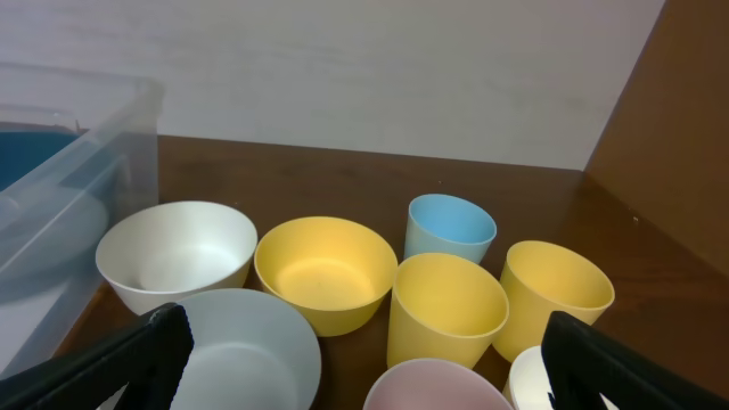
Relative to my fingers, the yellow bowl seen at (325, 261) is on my left.
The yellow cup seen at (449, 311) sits twenty-one centimetres from the gripper's fingertips.
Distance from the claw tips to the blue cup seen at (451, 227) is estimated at twenty-seven centimetres.
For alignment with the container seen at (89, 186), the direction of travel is left.
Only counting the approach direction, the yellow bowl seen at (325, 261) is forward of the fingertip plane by twenty-four centimetres.
